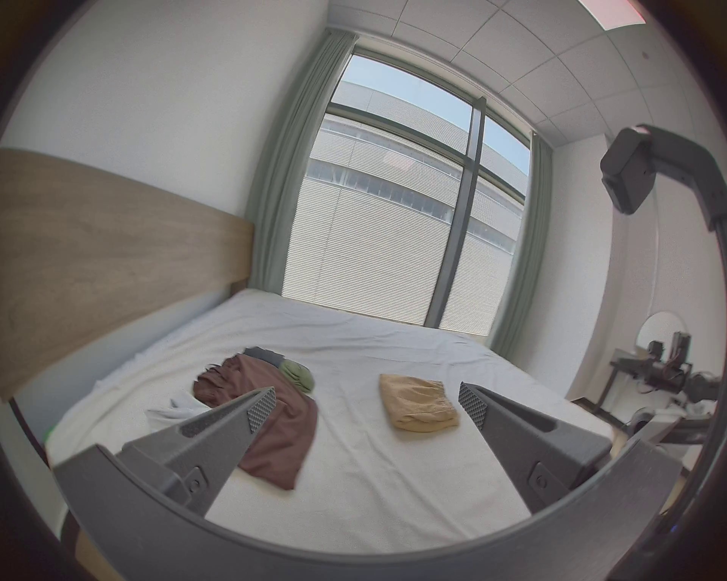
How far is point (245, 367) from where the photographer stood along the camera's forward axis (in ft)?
1.443

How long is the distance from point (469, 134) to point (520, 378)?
7.383 feet

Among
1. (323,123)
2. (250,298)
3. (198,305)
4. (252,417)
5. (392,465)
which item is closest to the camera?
(252,417)

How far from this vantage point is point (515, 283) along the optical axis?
169.2cm

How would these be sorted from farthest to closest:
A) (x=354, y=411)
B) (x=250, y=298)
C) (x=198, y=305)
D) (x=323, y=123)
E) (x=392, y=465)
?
(x=323, y=123)
(x=250, y=298)
(x=198, y=305)
(x=354, y=411)
(x=392, y=465)

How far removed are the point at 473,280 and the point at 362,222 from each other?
3.864ft

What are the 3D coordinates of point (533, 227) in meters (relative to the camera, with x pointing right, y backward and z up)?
(1.815, -1.617, 0.675)

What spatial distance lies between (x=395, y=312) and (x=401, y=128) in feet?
5.396

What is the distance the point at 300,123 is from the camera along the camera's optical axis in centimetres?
110.1

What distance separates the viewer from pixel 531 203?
5.199 feet

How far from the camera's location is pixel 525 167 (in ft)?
5.515

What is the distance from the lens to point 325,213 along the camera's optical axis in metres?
1.474

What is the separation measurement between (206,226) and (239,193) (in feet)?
1.522

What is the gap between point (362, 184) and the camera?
148.9 cm

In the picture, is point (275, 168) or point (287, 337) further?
point (275, 168)

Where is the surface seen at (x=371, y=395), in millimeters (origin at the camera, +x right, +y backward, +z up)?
(30, -599, -345)

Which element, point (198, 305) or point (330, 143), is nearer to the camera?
point (198, 305)

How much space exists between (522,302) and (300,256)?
2.224 metres

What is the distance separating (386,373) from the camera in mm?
756

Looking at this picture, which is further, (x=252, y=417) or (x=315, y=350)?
(x=315, y=350)

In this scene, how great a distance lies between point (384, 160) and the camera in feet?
4.866

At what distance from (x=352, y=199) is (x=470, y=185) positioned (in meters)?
1.101

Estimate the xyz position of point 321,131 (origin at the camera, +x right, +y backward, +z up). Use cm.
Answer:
(-34.1, -133.8, 132.5)
